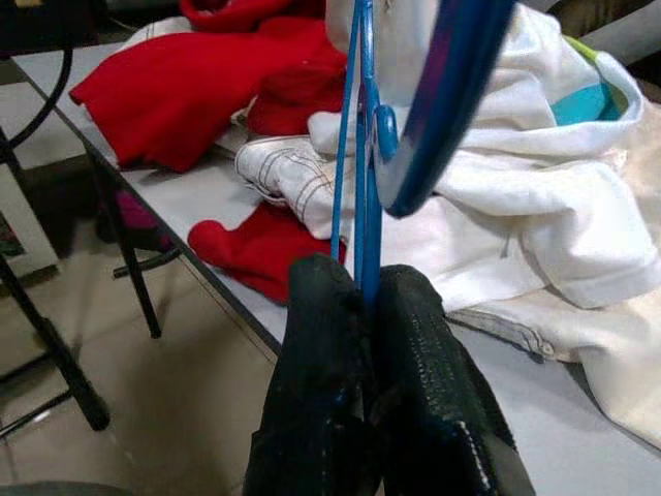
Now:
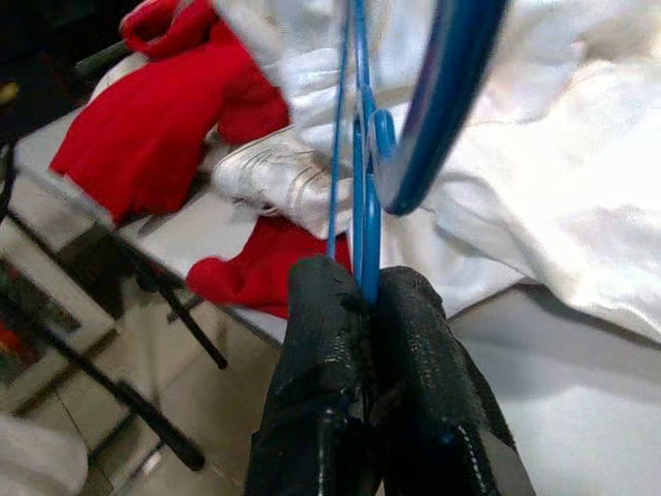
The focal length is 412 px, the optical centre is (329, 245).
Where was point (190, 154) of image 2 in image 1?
[212, 127]
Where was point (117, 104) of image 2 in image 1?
[154, 58]
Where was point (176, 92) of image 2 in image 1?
[215, 67]
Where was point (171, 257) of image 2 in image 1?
[168, 212]
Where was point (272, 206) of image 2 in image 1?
[281, 196]
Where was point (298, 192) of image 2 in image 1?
[310, 193]
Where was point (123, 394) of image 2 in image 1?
[46, 332]
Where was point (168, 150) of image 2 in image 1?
[193, 116]
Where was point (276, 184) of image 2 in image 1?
[292, 179]
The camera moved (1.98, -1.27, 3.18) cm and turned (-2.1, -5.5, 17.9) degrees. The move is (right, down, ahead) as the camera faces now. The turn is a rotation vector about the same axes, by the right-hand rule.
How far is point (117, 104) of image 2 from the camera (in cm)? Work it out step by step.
Same point in image 1: (154, 58)
Lens distortion: small
With the camera's turn undone = (154, 58) rotated by (2.1, 5.5, -17.9) degrees = (147, 104)
Disparity in x = 147 - 117 = 30 px
Pixels from centre = 147 - 329 = -182 px
Depth = (focal length * move right - pixels from centre * move ahead) / disparity = (412 * 1.98 - (-182) * 3.18) / 30 = (815.76 - (-578.76)) / 30 = 1394.52 / 30 = 46.5 cm
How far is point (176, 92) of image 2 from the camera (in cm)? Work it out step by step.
Same point in image 1: (215, 67)
Lens distortion: small
With the camera's turn undone = (215, 67) rotated by (2.1, 5.5, -17.9) degrees = (204, 92)
Disparity in x = 204 - 176 = 28 px
Pixels from centre = 204 - 329 = -125 px
Depth = (focal length * move right - pixels from centre * move ahead) / disparity = (412 * 1.98 - (-125) * 3.18) / 28 = (815.76 - (-397.5)) / 28 = 1213.26 / 28 = 43.3 cm
